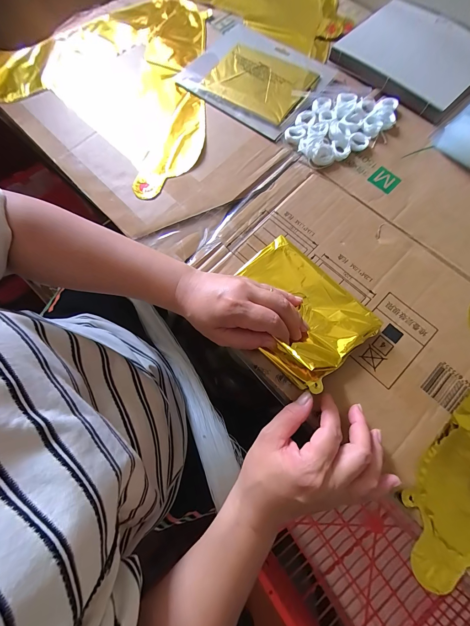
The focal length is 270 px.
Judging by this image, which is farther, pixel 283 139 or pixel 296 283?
pixel 283 139

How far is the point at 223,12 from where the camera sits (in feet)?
1.650

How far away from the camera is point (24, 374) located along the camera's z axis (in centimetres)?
18.9

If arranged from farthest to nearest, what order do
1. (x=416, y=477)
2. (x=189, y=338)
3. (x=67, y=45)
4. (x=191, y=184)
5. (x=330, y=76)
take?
(x=189, y=338), (x=67, y=45), (x=330, y=76), (x=191, y=184), (x=416, y=477)

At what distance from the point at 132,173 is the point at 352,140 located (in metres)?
0.310

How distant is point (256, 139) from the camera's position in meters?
0.384

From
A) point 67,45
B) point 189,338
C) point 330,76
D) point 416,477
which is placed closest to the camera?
point 416,477

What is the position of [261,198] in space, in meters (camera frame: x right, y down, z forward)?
(0.036, -0.153, 0.356)

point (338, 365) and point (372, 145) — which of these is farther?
point (372, 145)

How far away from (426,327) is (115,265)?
34.2cm

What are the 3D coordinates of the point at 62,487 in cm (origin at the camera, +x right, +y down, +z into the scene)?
(-11.1, 11.3, 17.2)

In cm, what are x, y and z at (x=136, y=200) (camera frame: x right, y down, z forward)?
(-13.2, -15.1, 36.0)

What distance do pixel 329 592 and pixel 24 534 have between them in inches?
26.51

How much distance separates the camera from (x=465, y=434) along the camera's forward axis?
26.3 centimetres

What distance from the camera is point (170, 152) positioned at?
37.5 centimetres

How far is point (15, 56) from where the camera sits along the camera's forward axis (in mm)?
462

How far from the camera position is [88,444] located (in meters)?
0.204

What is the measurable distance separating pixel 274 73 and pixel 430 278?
1.271ft

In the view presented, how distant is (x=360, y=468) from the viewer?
22.1cm

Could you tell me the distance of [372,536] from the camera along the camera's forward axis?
1.874ft

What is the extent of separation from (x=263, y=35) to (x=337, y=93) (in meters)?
0.189

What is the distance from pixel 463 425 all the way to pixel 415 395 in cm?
4.8
